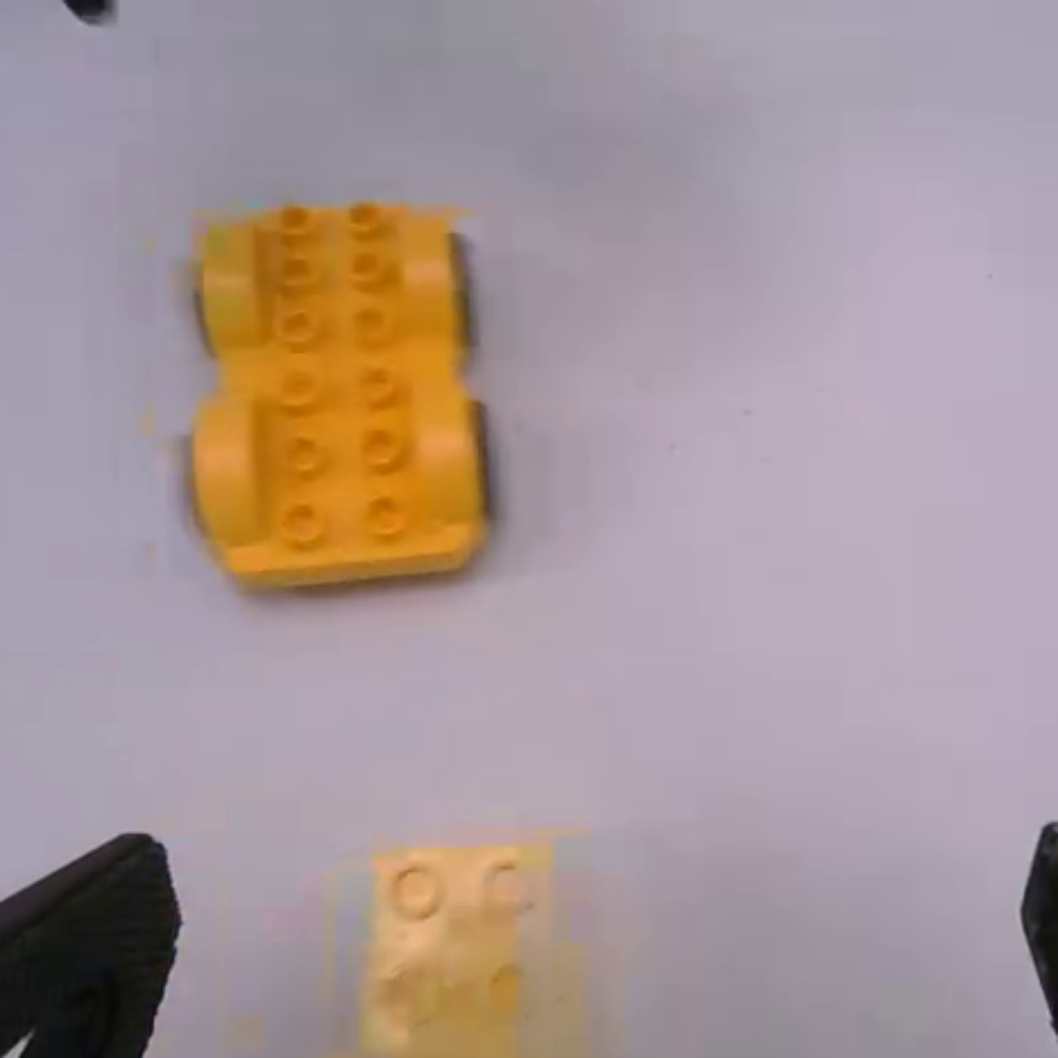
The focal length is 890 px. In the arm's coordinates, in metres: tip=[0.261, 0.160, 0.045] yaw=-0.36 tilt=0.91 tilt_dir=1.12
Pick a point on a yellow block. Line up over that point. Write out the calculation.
Yellow block: at (334, 440)
Where the gripper would land: (554, 927)
Gap right in the picture: about -0.049 m
Gap up in the picture: about 0.094 m
Picture right, in the arm's axes = (cos(yaw), sin(yaw)) = (cos(-0.36), sin(-0.36)) = (0.936, -0.352)
Picture up, in the arm's axes = (-sin(yaw), cos(yaw)) = (0.352, 0.936)
Move = gap right * picture right + gap up * picture up = -0.049 * (0.936, -0.352) + 0.094 * (0.352, 0.936) = (-0.013, 0.105) m
Goal = tip + move = (0.261, 0.160) + (-0.013, 0.105) = (0.248, 0.265) m
Length of the move = sqrt((-0.013)^2 + 0.105^2) = 0.106 m
Lined up before moving (within 0.02 m)? 0.106 >= 0.02, so no
